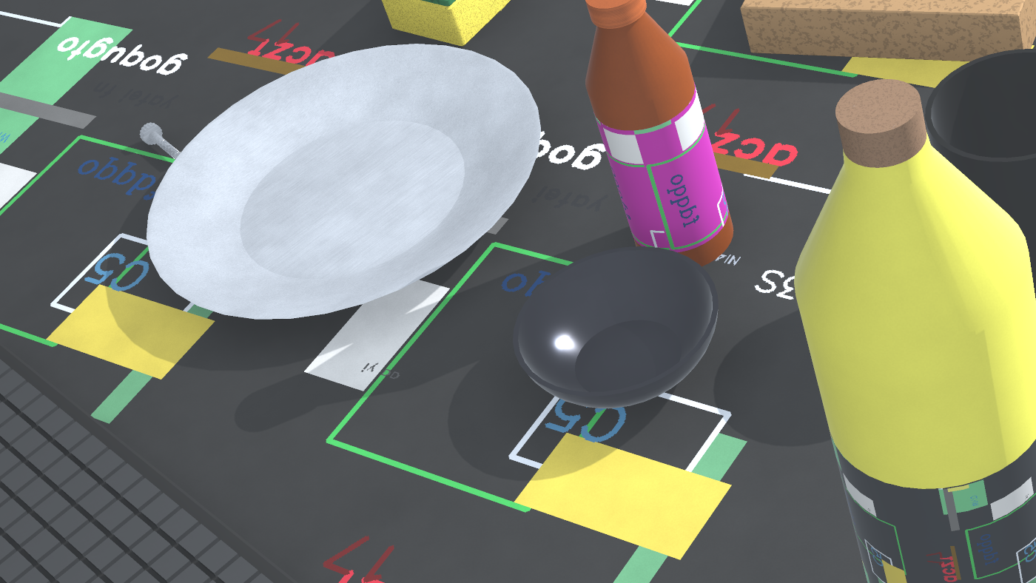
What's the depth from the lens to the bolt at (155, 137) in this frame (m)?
1.38 metres.
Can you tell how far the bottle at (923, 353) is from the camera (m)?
0.74 metres.
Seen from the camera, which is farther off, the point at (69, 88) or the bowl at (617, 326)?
The point at (69, 88).
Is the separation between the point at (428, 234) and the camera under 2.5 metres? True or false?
True.
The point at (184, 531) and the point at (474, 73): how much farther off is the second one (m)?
0.23 metres.
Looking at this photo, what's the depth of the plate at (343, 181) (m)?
1.30 metres.
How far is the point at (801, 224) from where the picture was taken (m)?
1.16 metres.
